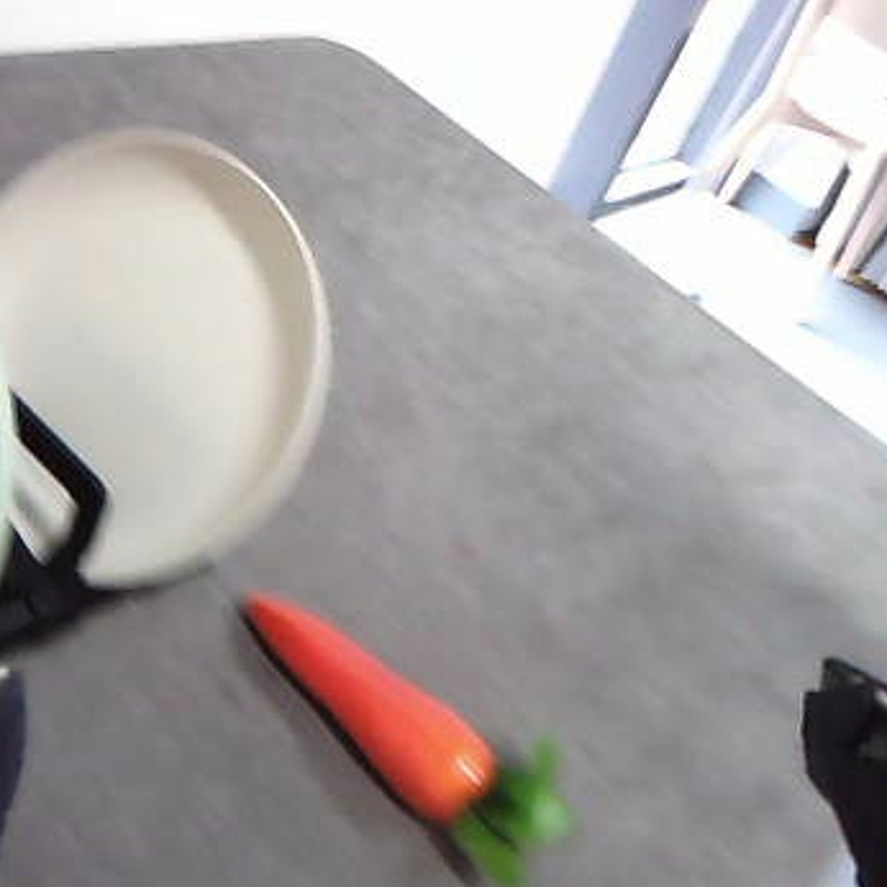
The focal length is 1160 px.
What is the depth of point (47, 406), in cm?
54.1
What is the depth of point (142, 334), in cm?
53.3
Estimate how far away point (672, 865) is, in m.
0.545
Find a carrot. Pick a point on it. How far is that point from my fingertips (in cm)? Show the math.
Where the fingertips would meet: pixel (421, 703), depth ≈ 13.3 cm
Carrot: pixel (434, 760), depth ≈ 49.2 cm
Forward = object depth - fingertip depth = 49.2 - 13.3 = 35.9 cm
Right of the fingertips ≈ 0.5 cm
Down from the fingertips ≈ 9.7 cm
Distance = √(forward² + right² + down²) = √(35.9² + 0.5² + 9.7²) = 37.2 cm
